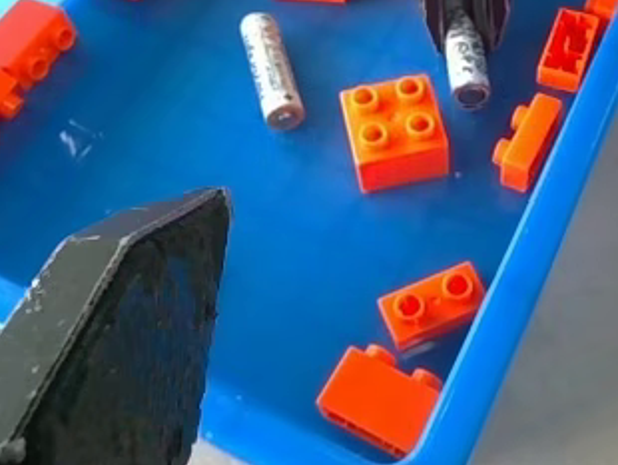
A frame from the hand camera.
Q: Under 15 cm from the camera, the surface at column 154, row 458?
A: Yes.
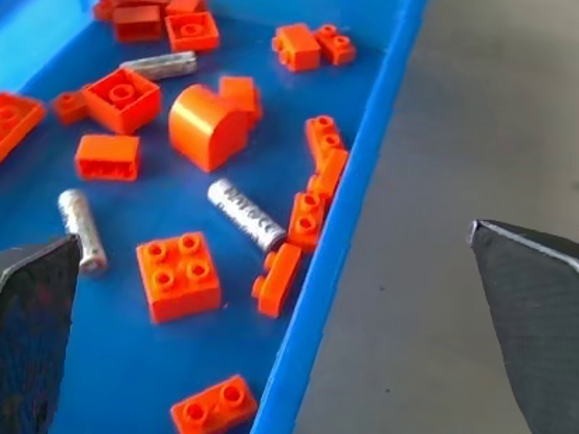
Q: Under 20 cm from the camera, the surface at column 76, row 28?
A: No.
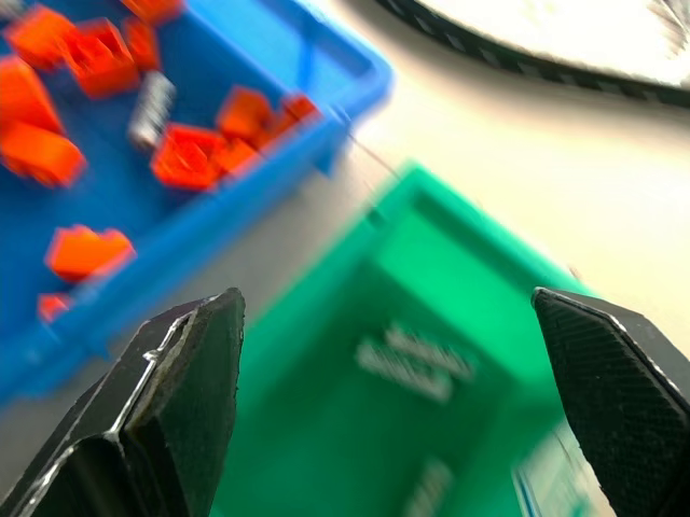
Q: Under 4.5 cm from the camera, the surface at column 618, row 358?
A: No.
